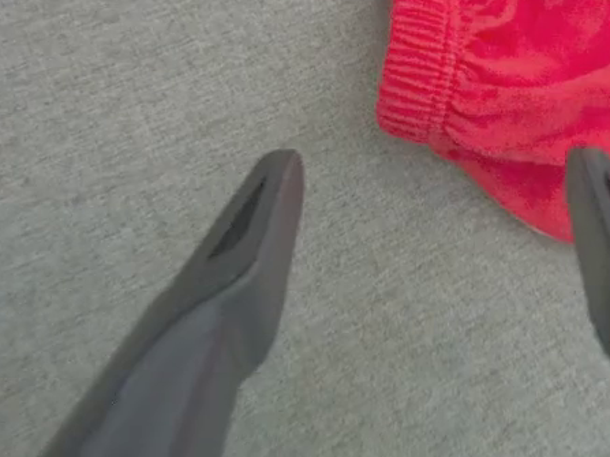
Query: From this vantage point, how far off is the elastic waistband at (412, 53)?
Result: approximately 15.1cm
Query: I'm trying to figure out if pixel (416, 224) or pixel (543, 102) is closer to the camera. Which?
Result: pixel (543, 102)
Query: Tell me how far into the scene pixel (216, 152) sits, measured from the camera.
Result: approximately 18.3cm
Query: depth from camera for pixel (527, 441)
Result: approximately 17.6cm
